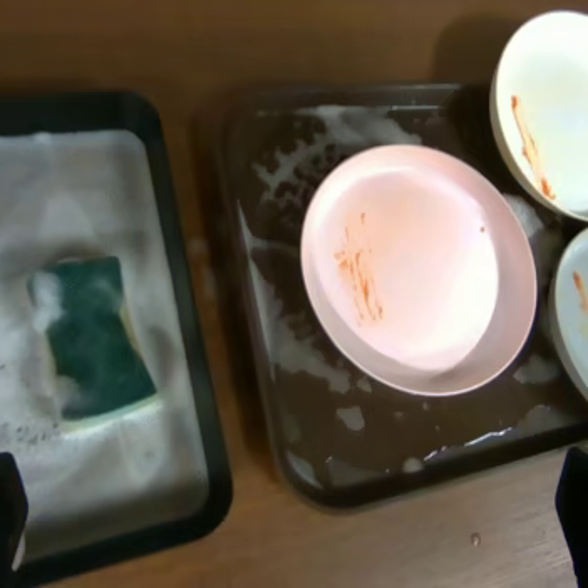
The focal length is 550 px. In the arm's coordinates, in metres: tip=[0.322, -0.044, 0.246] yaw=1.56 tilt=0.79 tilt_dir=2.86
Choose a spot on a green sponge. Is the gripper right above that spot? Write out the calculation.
Green sponge: at (76, 288)
Where the gripper would land: (184, 460)
Offset right in the picture ≈ -0.069 m
Offset up in the picture ≈ 0.091 m
Picture right, in the arm's axes = (cos(yaw), sin(yaw)) = (cos(1.56), sin(1.56)) = (0.011, 1.000)
Picture up, in the arm's axes = (-sin(yaw), cos(yaw)) = (-1.000, 0.011)
Move = offset right * picture right + offset up * picture up = -0.069 * (0.011, 1.000) + 0.091 * (-1.000, 0.011) = (-0.092, -0.068) m
New position = tip + move = (0.322, -0.044) + (-0.092, -0.068) = (0.230, -0.112) m
Length of the move = sqrt((-0.092)^2 + (-0.068)^2) = 0.114 m
Lined up (within 0.02 m)? 0.114 >= 0.02, so no
